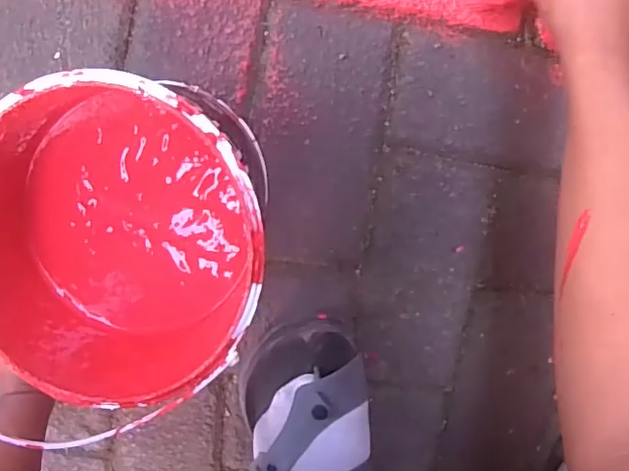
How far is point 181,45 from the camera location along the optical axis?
0.439 meters

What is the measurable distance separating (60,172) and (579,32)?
341 mm

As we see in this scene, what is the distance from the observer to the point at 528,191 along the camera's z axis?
0.479 meters

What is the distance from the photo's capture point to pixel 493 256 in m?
0.492

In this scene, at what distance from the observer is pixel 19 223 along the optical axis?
1.227ft

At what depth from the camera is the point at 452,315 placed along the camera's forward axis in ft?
1.650

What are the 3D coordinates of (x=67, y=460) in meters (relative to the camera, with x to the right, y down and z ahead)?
(-0.254, 0.219, 0.525)

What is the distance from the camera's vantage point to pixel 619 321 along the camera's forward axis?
28.5 cm

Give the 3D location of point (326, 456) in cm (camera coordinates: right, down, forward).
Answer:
(0.7, 18.5, 47.3)

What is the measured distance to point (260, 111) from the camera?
45.6cm

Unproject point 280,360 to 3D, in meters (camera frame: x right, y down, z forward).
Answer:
(-0.029, 0.104, 0.482)

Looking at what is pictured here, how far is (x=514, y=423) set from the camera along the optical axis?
53.2 cm

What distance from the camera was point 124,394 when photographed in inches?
12.35
